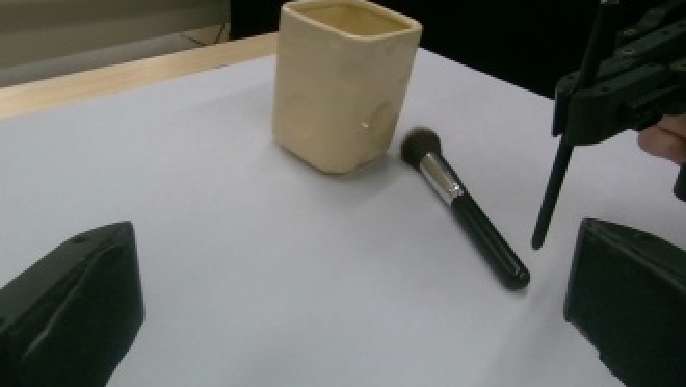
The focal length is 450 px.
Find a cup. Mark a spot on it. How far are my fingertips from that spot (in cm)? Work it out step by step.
Where the fingertips would meet: pixel (346, 238), depth ≈ 11.4 cm
Cup: pixel (348, 40), depth ≈ 27.6 cm
Ahead = object depth - fingertip depth = 27.6 - 11.4 = 16.2 cm
Right of the fingertips ≈ 1.5 cm
Down from the fingertips ≈ -11.1 cm
Straight-line distance = √(ahead² + right² + down²) = √(16.2² + 1.5² + (-11.1)²) = 19.7 cm
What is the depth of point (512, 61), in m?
0.847
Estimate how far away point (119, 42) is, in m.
1.507
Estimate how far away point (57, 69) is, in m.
1.406
